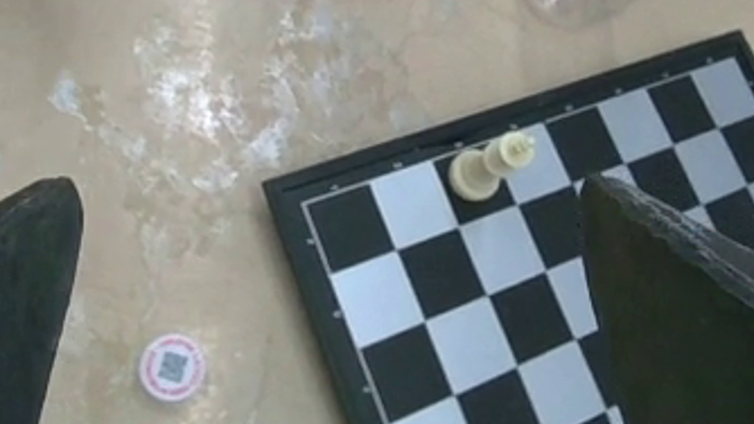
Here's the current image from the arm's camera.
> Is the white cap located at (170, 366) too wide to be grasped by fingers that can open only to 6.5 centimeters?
no
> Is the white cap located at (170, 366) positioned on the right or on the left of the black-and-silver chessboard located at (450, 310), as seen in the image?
left
